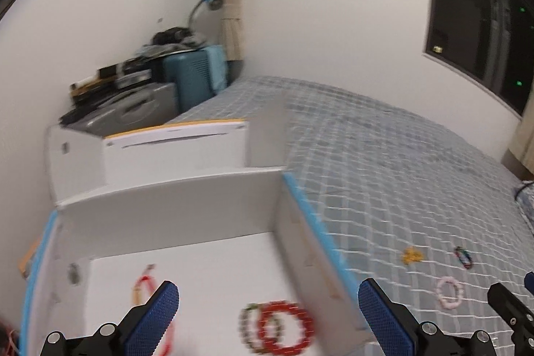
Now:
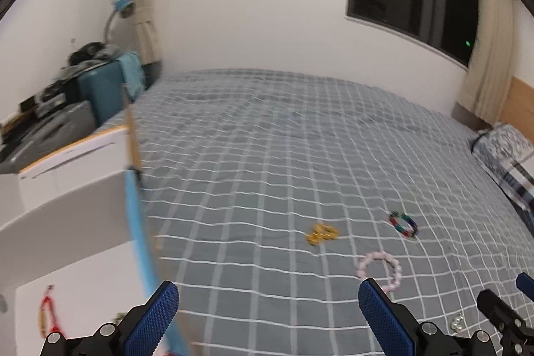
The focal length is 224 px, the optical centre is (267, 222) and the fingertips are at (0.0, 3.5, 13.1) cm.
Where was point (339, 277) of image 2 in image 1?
[424, 292]
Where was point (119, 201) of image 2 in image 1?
[268, 198]
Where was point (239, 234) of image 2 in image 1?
[355, 246]
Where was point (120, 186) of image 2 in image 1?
[277, 184]
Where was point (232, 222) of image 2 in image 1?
[349, 234]
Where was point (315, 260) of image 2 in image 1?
[407, 276]
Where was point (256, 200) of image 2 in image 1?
[363, 218]
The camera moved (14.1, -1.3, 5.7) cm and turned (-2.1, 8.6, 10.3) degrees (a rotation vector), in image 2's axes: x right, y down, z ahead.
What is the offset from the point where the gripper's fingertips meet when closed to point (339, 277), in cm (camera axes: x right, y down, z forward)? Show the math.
Match in image 1: (424, 292)
Lens distortion: too large to triangulate
Estimated depth ~ 29.0 cm
Right of the camera ~ 9.9 cm
Down from the camera ~ 7.6 cm
From the fingertips = (right, down, depth) - fingertips = (9.9, 7.6, 29.0) - (0.0, 3.5, 13.1) = (9.9, 4.1, 15.9) cm
Between the fingers? no
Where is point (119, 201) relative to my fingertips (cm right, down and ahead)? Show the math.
Match in image 1: (268, 198)
Lens distortion: too large to triangulate
Estimated depth ~ 25.4 cm
Right of the camera ~ -20.1 cm
Down from the camera ~ -2.8 cm
From the fingertips = (right, down, depth) - fingertips = (-20.1, -2.8, 25.4) - (0.0, 3.5, 13.1) = (-20.1, -6.3, 12.3) cm
Between the fingers? no
